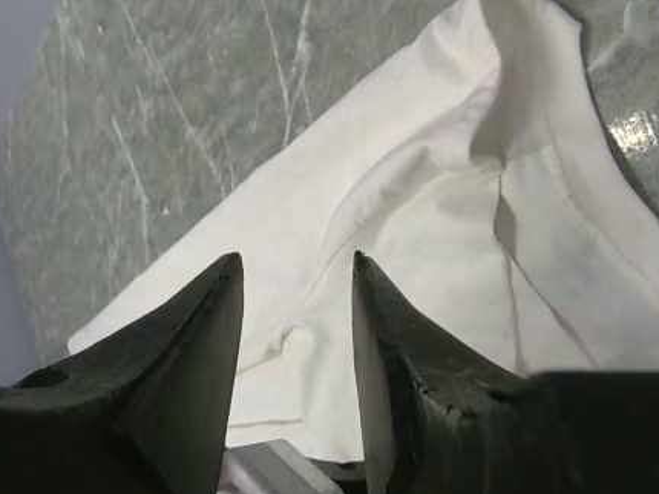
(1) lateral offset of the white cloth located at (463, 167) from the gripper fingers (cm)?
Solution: Close to 7.5 centimeters to the right.
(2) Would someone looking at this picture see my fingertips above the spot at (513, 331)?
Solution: Yes.
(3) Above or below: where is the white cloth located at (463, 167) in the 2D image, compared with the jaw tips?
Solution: The white cloth located at (463, 167) appears above the jaw tips in the 2D image.
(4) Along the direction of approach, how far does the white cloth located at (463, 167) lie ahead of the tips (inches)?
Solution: About 4.5 inches, forward only.
